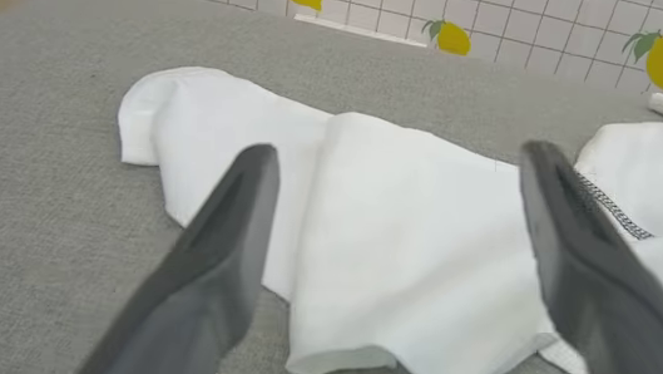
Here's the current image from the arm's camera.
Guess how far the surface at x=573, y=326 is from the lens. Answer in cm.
8.0cm

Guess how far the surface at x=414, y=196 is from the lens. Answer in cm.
28.2cm

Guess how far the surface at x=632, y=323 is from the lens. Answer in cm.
6.9cm

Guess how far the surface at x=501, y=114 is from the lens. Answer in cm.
36.4cm

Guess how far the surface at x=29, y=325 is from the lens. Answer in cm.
22.0cm

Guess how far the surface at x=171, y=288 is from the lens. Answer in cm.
8.1cm

